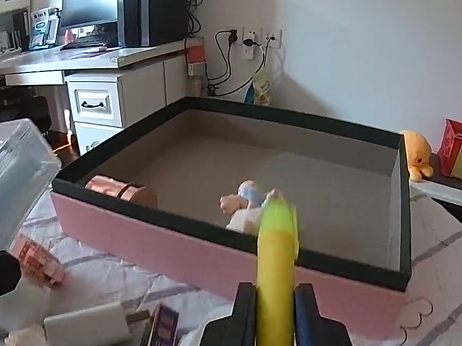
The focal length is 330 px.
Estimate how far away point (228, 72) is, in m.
1.369
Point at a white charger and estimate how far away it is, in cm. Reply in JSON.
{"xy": [89, 324], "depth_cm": 15.7}
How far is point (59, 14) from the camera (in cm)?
146.8
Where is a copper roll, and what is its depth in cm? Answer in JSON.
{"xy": [121, 188], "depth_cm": 23.9}
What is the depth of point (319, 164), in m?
0.392
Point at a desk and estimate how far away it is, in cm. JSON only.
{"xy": [105, 61], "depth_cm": 94.4}
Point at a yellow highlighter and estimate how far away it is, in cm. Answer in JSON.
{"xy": [275, 304], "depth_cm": 10.0}
